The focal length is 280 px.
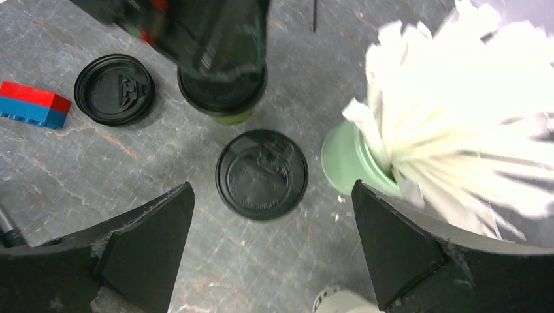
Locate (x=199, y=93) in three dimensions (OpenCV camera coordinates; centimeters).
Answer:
(-7.3, -6.2, 27.2)

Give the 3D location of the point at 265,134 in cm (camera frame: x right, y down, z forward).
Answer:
(-1.0, -2.2, 26.8)

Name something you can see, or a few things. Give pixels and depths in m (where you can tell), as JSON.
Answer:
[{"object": "mint-green cup", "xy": [346, 163], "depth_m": 0.293}, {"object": "white cup", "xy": [343, 302]}]

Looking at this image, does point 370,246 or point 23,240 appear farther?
point 23,240

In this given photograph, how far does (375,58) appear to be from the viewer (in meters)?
0.196

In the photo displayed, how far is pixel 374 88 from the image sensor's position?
204 mm

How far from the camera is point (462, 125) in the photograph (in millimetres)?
216

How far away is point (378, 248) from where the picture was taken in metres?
0.113

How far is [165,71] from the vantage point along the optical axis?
39.1cm

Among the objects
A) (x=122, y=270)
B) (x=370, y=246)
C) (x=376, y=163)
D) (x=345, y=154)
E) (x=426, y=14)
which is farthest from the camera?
(x=426, y=14)

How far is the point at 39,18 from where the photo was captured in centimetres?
38.9

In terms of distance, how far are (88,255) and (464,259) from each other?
86mm

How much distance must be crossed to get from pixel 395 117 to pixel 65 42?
1.442 ft

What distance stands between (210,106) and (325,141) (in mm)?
173

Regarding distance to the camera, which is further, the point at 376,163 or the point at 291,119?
the point at 291,119

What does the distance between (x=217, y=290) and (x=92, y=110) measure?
0.277m

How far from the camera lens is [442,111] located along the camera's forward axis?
0.224m

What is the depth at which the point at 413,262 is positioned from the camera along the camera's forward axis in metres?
0.085
